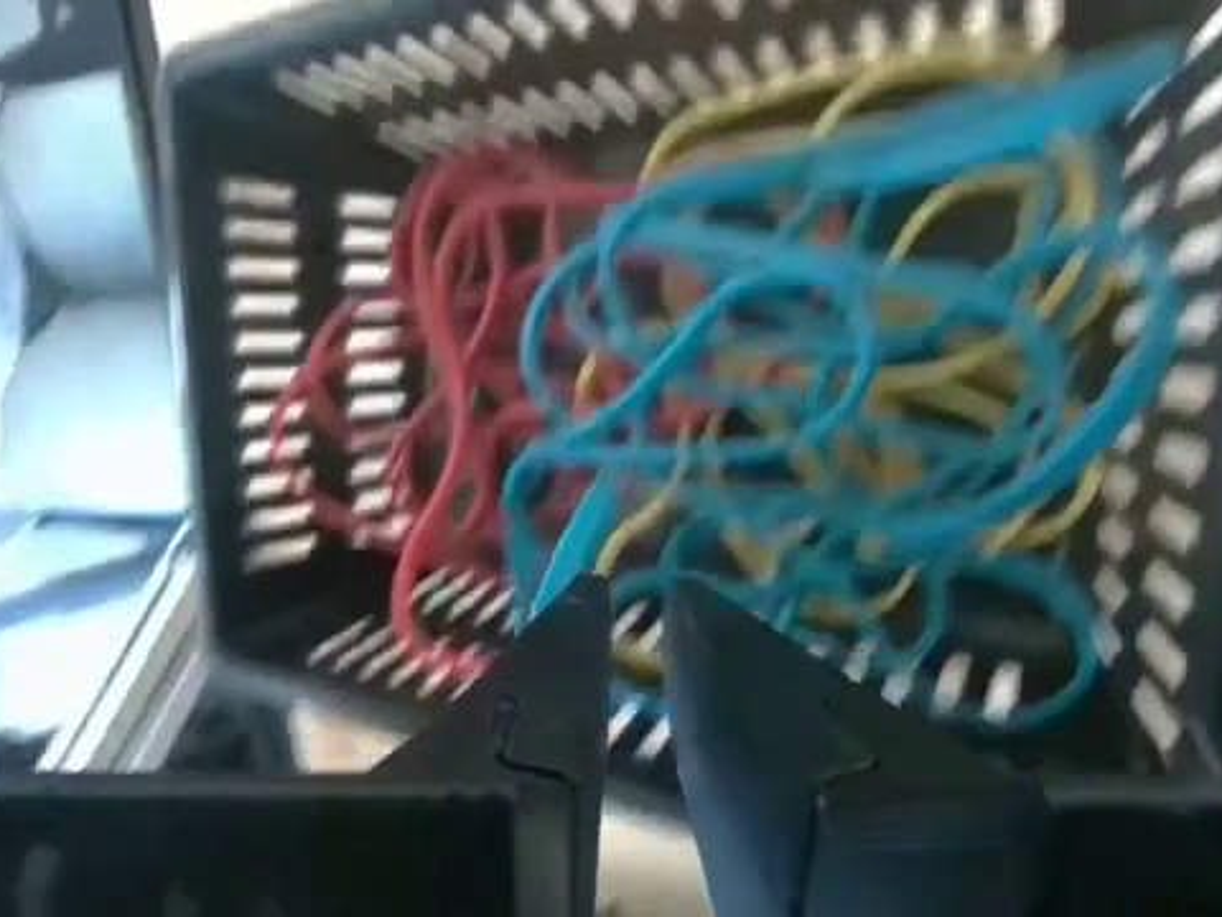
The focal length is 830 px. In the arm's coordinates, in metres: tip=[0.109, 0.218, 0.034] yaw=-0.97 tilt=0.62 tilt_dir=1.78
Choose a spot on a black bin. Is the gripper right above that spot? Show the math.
Black bin: at (355, 85)
Where the gripper would land: (741, 550)
Offset right in the picture ≈ -0.062 m
Offset up in the picture ≈ 0.078 m
Picture right, in the arm's axes = (cos(yaw), sin(yaw)) = (cos(-0.97), sin(-0.97)) = (0.565, -0.825)
Picture up, in the arm's axes = (-sin(yaw), cos(yaw)) = (0.825, 0.565)
Move = offset right × picture right + offset up × picture up = -0.062 × (0.565, -0.825) + 0.078 × (0.825, 0.565) = (0.029, 0.095) m
Target = tip + move = (0.109, 0.218) + (0.029, 0.095) = (0.138, 0.313) m
Length of the move = √(0.029² + 0.095²) = 0.099 m
Lined up (within 0.02 m)? 0.099 ≥ 0.02, so no
